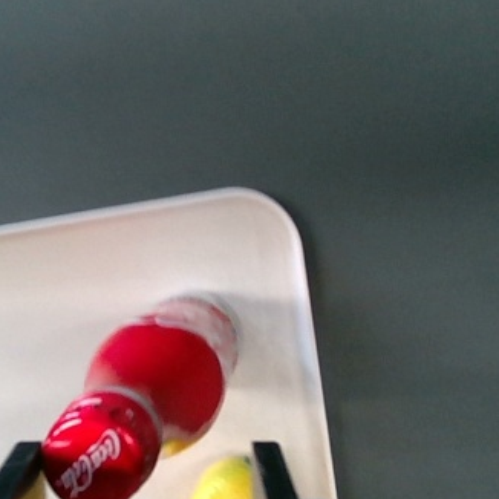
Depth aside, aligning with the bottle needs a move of 0.4 cm to the right and 1.2 cm up.
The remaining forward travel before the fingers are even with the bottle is 4.0 cm.
